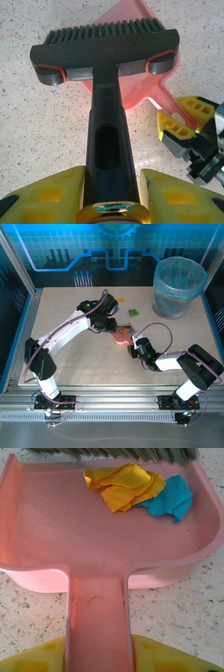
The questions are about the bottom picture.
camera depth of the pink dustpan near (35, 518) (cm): 15.4
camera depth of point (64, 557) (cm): 14.0
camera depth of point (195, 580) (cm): 13.1
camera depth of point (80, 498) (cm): 16.4
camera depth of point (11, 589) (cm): 13.4
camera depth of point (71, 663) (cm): 7.6
